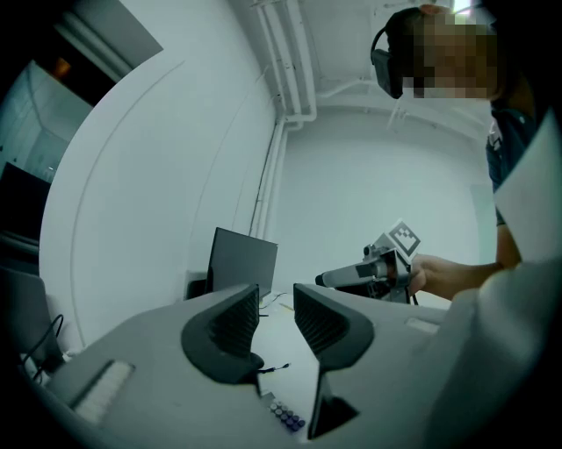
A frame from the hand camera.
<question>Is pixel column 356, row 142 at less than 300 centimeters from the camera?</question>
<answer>Yes</answer>
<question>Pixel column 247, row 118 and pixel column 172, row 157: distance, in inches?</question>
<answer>27.8</answer>
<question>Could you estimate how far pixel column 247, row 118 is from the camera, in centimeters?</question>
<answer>83.0</answer>
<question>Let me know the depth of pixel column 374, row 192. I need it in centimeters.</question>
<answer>128.2</answer>
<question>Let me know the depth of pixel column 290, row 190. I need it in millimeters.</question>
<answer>1504</answer>
